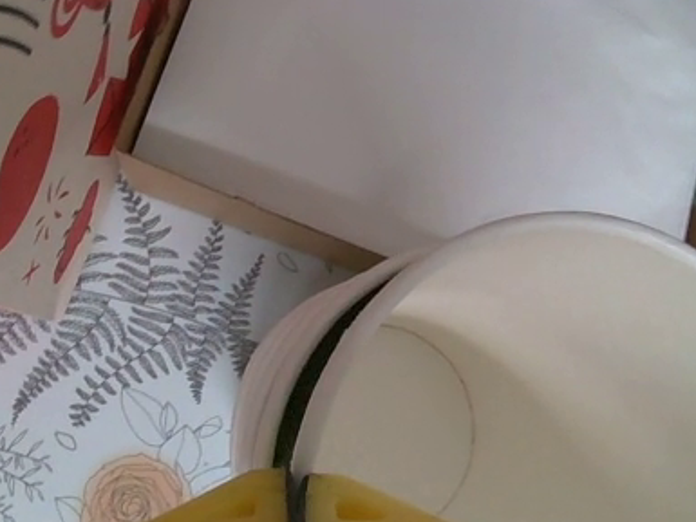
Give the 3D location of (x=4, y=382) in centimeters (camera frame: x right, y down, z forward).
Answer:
(-12.7, 4.5, 25.0)

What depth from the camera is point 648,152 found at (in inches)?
10.77

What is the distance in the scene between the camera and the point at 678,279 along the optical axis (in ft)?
0.378

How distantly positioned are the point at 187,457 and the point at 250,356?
4.5 centimetres

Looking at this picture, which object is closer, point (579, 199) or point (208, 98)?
point (208, 98)

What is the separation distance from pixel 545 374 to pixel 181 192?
13.7 cm

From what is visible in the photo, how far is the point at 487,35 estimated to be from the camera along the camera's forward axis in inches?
10.50

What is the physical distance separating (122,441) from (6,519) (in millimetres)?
49

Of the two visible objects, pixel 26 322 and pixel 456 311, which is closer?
pixel 456 311

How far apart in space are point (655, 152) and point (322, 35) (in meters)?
0.132

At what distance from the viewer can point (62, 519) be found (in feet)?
0.817

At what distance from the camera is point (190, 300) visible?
0.269 m

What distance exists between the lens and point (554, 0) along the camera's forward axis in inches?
10.82

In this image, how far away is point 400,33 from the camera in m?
0.260

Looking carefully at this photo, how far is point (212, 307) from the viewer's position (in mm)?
270

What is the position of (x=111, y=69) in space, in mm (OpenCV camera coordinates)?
(-68, -55, 196)

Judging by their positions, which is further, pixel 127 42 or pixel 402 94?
pixel 402 94

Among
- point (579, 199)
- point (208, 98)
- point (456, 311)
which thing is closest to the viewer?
point (456, 311)

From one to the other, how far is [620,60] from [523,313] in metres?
0.172

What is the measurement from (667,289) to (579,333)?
0.082 ft

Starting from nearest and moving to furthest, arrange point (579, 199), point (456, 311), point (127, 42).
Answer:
1. point (456, 311)
2. point (127, 42)
3. point (579, 199)

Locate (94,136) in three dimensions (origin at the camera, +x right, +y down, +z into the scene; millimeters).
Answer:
(-76, -37, 205)

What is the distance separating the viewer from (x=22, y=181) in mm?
156
